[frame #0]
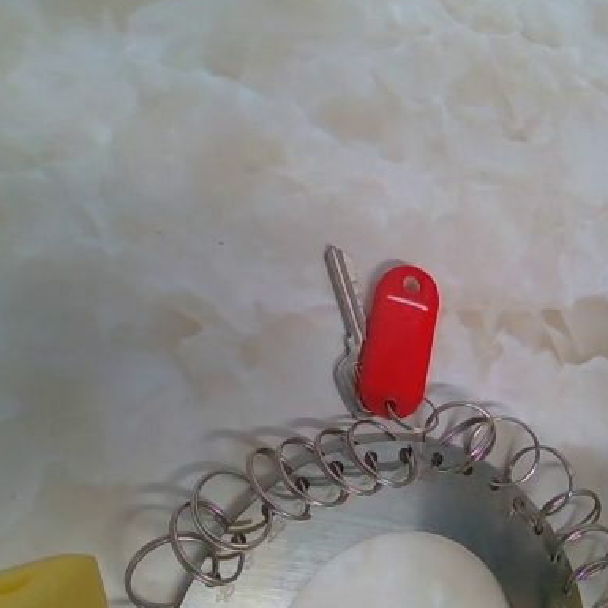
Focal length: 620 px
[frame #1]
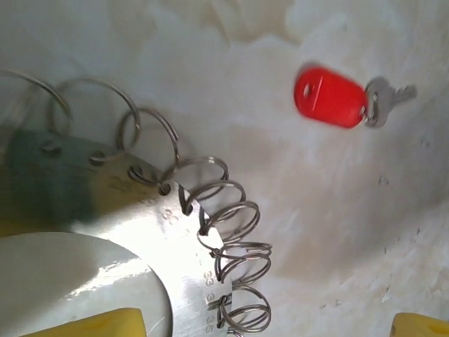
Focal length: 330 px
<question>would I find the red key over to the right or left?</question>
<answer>right</answer>
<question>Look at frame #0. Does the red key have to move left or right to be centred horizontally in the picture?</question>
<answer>left</answer>
